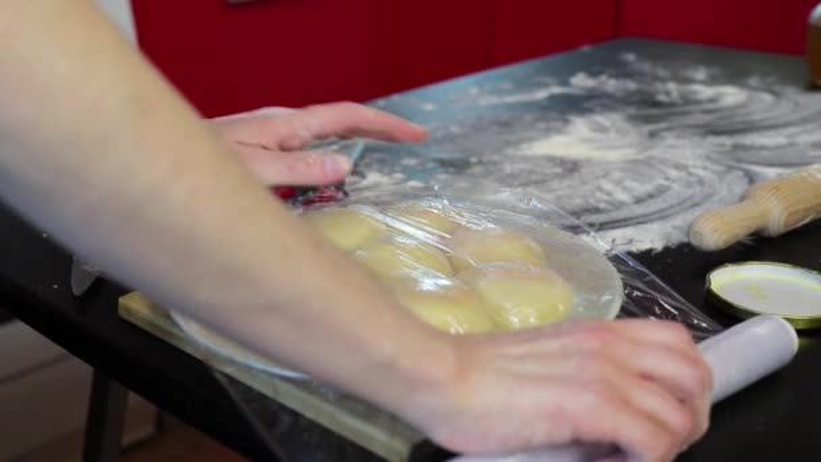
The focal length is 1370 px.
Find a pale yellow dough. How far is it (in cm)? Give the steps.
Pixel: (521, 293)
Endpoints: (459, 278), (571, 305)
Size in pixels = √((571 − 459)² + (305 − 278)²) = 115 px
Physical size ≈ 7.1 cm
Distance = focal length × physical size ÷ size in pixels = 1370 × 7.1 ÷ 115 = 84.6 cm
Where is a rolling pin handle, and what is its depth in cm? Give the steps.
Pixel: (728, 224)
Endpoints: (690, 239), (767, 210)
Size in pixels = √((767 − 690)² + (239 − 210)²) = 82 px
Physical size ≈ 5.8 cm
Distance = focal length × physical size ÷ size in pixels = 1370 × 5.8 ÷ 82 = 96.9 cm
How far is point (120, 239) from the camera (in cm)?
64.1
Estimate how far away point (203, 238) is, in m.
0.644
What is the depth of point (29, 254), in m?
0.978
